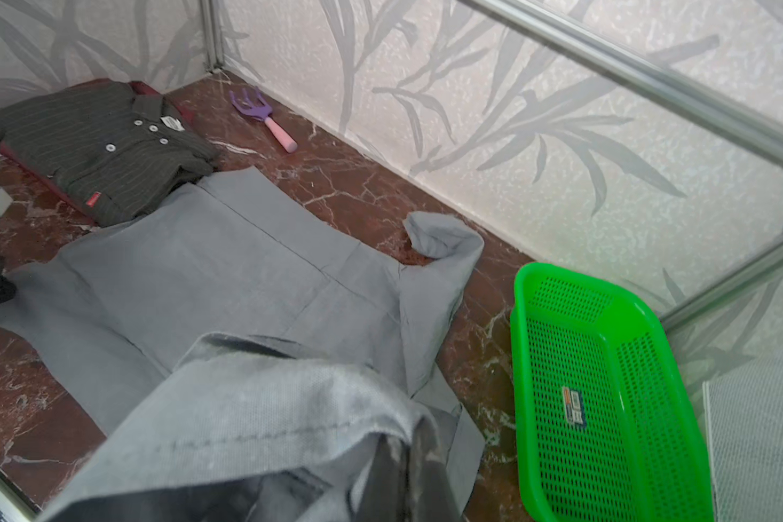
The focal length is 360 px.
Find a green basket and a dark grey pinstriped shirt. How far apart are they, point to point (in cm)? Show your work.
Green basket: pixel (613, 453), depth ~ 55.4 cm
Dark grey pinstriped shirt: pixel (89, 135), depth ~ 59.3 cm
Offset in the image plane ~ 96.1 cm
Depth offset = 59.3 - 55.4 = 3.9 cm
Total distance = sqrt(offset in the image plane**2 + depth offset**2) = sqrt(96.1**2 + 3.9**2) = 96.2 cm
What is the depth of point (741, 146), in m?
0.53
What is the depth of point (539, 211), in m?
0.76
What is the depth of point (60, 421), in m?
0.42
